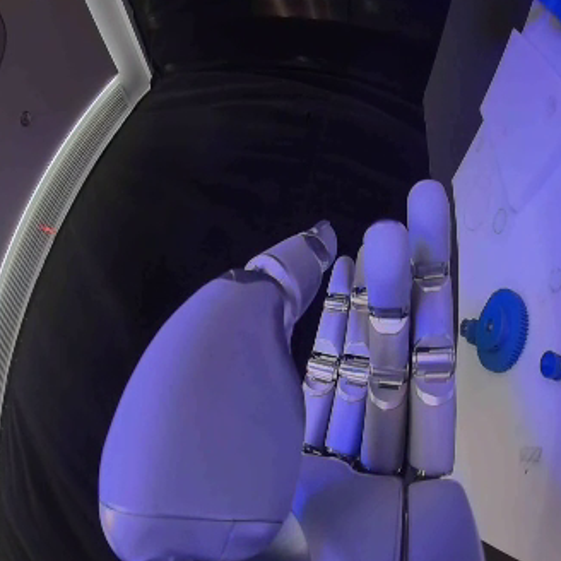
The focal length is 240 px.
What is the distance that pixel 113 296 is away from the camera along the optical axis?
0.680 meters

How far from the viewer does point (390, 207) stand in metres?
0.692

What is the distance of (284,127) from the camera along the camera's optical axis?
0.837 meters

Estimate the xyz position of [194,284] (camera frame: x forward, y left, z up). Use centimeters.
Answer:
(66.3, 25.7, -0.6)

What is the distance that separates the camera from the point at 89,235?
787mm

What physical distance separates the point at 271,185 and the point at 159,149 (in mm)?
549

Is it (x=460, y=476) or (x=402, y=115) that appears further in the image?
(x=402, y=115)

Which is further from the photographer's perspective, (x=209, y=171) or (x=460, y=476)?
(x=209, y=171)

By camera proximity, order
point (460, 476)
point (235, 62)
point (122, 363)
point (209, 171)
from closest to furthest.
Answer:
point (460, 476), point (122, 363), point (209, 171), point (235, 62)

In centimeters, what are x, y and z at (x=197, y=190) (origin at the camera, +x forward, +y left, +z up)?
(77.7, 29.1, 26.0)

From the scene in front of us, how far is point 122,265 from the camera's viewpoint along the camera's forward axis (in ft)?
2.347

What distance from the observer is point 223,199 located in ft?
2.470

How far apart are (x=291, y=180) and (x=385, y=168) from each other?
1.099 ft

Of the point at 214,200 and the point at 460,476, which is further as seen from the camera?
the point at 214,200

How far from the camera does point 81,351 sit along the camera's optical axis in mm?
623

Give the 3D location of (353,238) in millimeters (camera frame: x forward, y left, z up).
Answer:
(669, -215, 103)

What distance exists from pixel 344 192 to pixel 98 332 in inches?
35.88

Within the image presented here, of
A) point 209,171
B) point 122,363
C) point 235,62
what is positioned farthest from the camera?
point 235,62

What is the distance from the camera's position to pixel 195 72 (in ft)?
3.521

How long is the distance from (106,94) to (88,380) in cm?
115.2

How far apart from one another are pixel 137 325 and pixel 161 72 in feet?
4.247

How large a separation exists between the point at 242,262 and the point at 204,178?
326 mm

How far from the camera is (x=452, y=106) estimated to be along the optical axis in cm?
34.3
